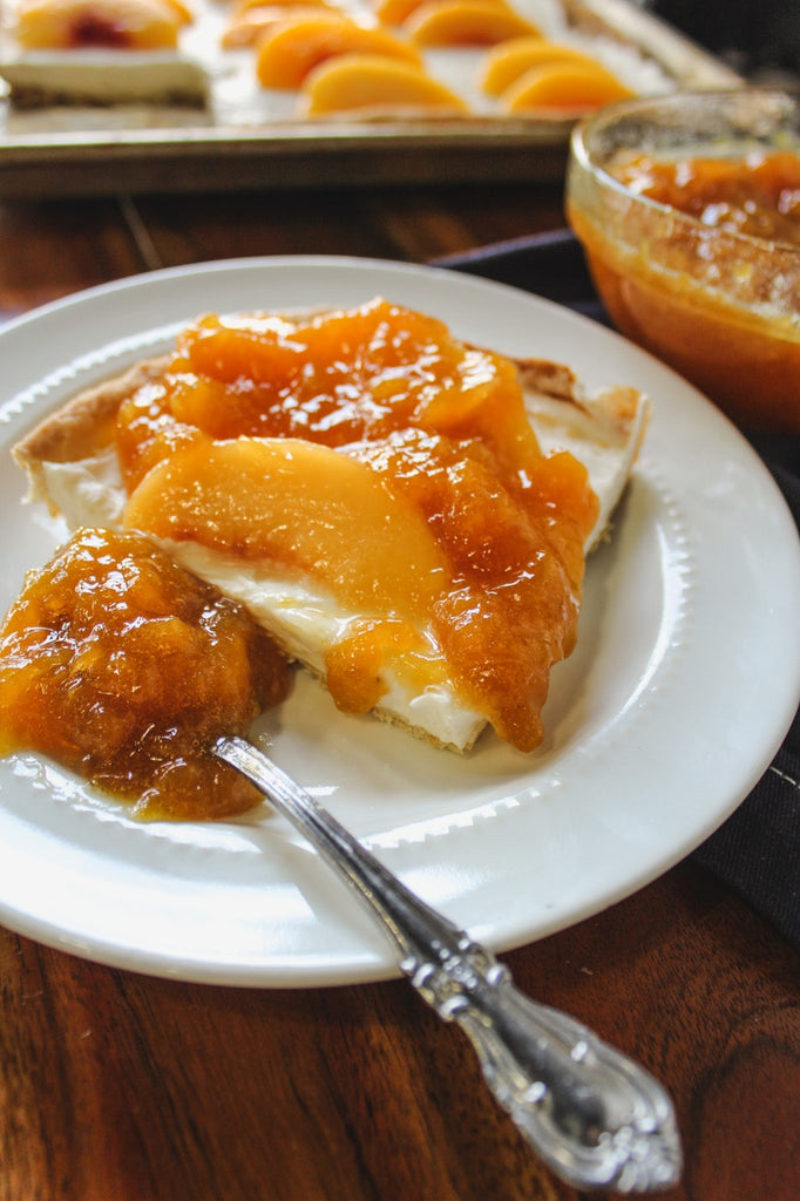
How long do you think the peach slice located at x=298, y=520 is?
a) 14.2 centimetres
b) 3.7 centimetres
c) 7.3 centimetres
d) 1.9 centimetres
c
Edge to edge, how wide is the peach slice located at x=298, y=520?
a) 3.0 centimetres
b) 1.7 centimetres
a
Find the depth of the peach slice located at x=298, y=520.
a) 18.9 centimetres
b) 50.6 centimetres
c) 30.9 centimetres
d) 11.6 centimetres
c
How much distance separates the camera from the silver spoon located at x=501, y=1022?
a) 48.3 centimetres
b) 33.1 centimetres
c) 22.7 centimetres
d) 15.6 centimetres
c
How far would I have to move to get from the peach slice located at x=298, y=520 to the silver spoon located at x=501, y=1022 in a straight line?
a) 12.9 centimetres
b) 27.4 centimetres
a
